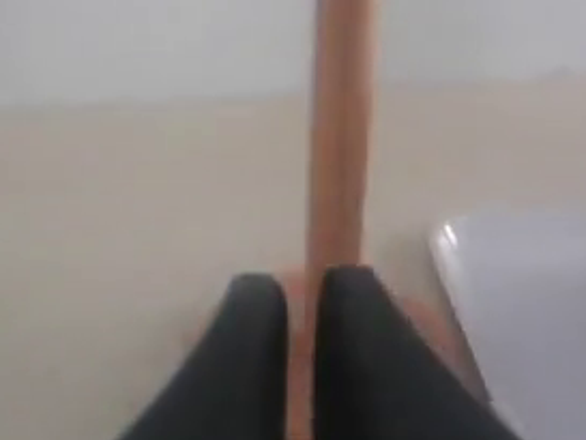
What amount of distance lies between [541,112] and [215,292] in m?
0.331

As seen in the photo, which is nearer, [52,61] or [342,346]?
[342,346]

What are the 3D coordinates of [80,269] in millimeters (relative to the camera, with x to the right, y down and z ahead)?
(-127, 29, 639)

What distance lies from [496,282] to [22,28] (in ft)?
1.176

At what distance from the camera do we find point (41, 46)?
72.7cm

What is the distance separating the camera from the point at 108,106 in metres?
0.767

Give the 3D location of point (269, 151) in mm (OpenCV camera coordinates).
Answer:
(-17, -49, 754)

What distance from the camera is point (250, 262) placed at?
648 mm

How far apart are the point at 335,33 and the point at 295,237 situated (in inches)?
10.20

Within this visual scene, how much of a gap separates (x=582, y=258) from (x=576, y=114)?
0.192 meters

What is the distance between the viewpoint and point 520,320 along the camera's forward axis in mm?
609

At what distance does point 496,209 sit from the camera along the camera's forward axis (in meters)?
0.704

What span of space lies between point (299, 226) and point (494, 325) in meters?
0.143

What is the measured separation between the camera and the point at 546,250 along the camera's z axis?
26.12 inches

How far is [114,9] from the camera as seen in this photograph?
2.367ft

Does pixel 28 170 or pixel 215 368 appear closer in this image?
pixel 215 368

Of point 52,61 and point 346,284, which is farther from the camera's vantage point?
point 52,61

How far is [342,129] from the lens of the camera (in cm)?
44.4

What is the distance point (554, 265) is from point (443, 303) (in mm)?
81

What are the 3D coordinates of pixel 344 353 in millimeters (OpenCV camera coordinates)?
(5, 12, 97)

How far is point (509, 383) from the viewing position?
569mm

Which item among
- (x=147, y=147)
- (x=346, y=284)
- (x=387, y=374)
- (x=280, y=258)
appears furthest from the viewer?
(x=147, y=147)

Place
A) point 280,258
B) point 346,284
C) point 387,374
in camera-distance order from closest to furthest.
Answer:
point 387,374 < point 346,284 < point 280,258
